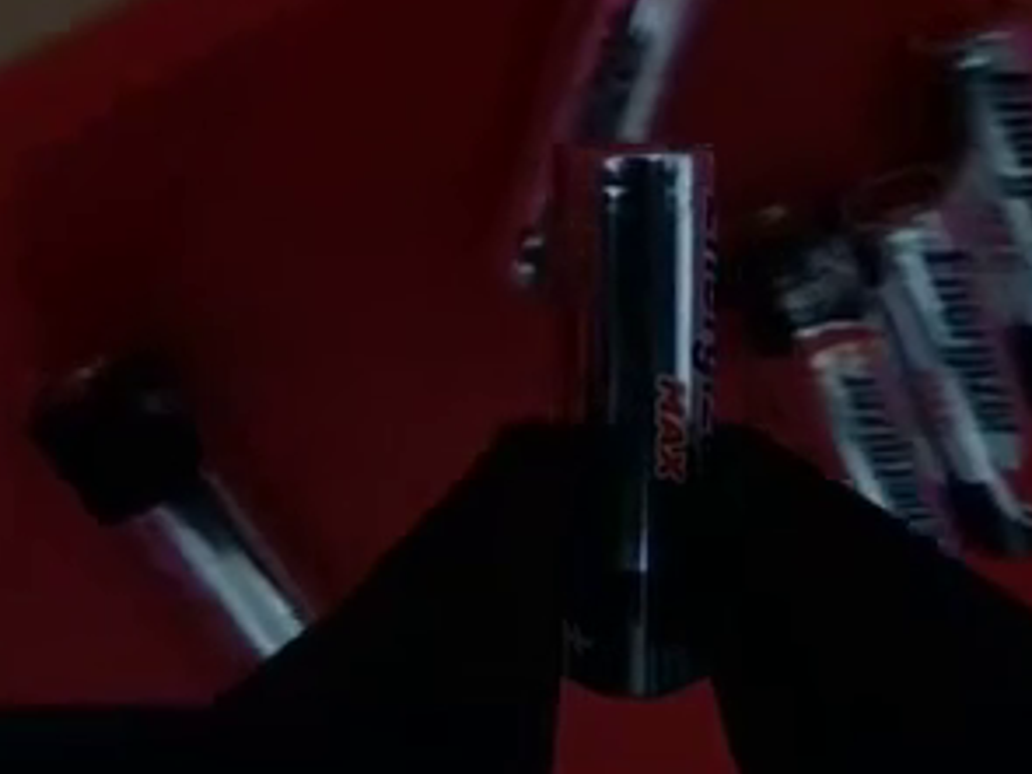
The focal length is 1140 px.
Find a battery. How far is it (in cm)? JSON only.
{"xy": [631, 197], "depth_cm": 9.2}
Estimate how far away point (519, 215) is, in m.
0.121
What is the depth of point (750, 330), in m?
0.117
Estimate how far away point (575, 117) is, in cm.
11.3
